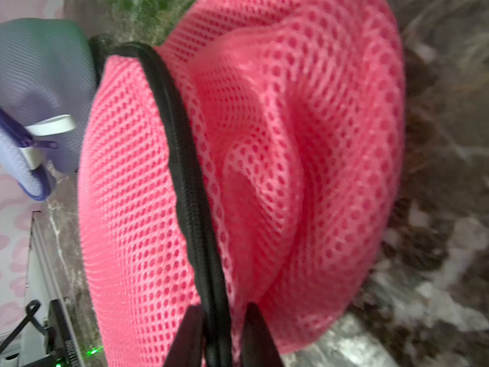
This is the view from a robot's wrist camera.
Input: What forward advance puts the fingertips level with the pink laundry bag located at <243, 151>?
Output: 1.2 centimeters.
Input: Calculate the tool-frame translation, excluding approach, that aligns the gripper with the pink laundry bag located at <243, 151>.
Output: Right: 0.7 centimeters / up: 5.5 centimeters.
